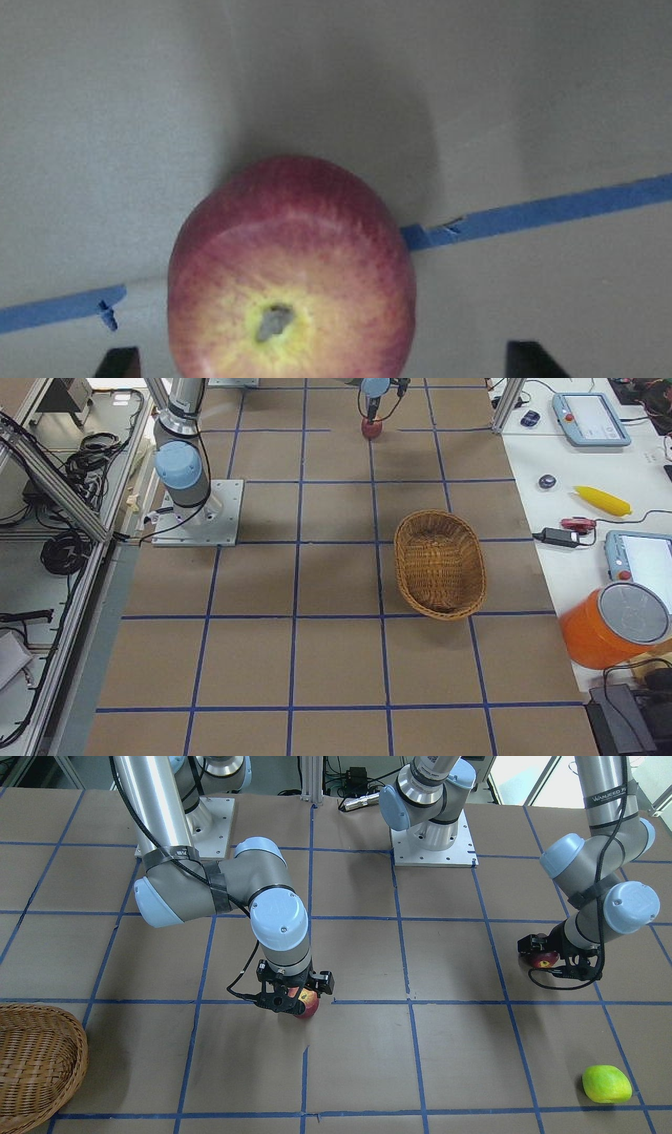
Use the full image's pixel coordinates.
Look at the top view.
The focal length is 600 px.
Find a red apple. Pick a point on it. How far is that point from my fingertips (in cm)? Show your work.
Where the fingertips would meet: at (318, 357), depth: about 16.0 cm
Red apple: at (293, 297), depth: about 15.1 cm
Ahead = object depth - fingertip depth = 15.1 - 16.0 = -0.9 cm
Right of the fingertips: about -0.7 cm
Down from the fingertips: about -1.9 cm
Distance = sqrt(ahead^2 + right^2 + down^2) = sqrt((-0.9)^2 + (-0.7)^2 + (-1.9)^2) = 2.2 cm
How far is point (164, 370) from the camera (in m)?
0.228
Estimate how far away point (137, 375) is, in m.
0.143
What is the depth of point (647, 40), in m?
0.194
